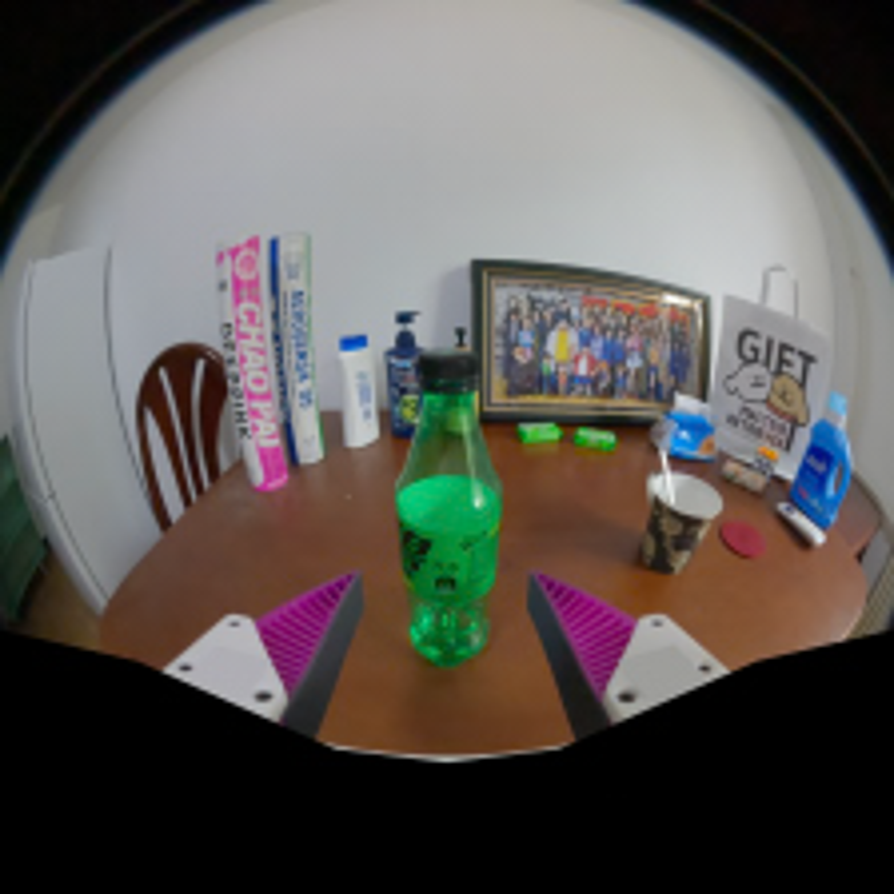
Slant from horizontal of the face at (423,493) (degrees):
70 deg
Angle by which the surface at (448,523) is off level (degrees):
75 deg
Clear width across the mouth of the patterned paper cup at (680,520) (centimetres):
8.5 centimeters
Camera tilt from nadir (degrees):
65 deg
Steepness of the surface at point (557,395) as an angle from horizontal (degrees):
80 deg
